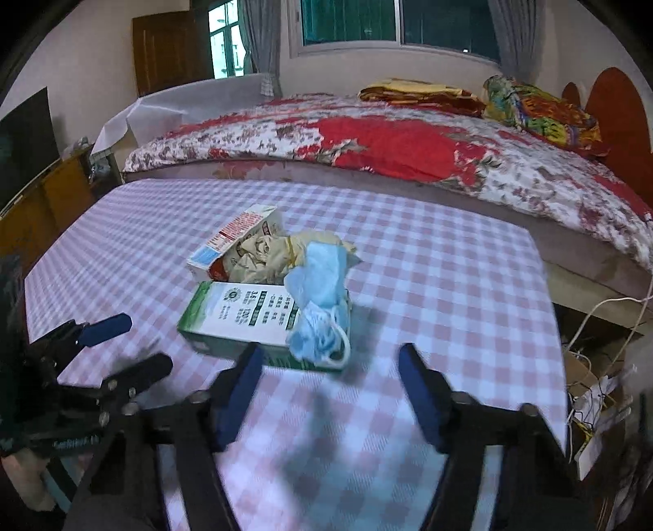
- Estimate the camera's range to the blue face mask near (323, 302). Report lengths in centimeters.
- About 13.8 centimetres from the camera.
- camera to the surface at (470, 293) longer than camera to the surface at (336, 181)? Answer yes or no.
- no
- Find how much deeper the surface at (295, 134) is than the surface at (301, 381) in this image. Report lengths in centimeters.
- Estimated 25.1 centimetres.
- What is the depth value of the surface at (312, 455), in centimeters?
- 13.4 centimetres or so.
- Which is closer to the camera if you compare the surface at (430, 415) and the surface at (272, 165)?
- The surface at (430, 415) is nearer.
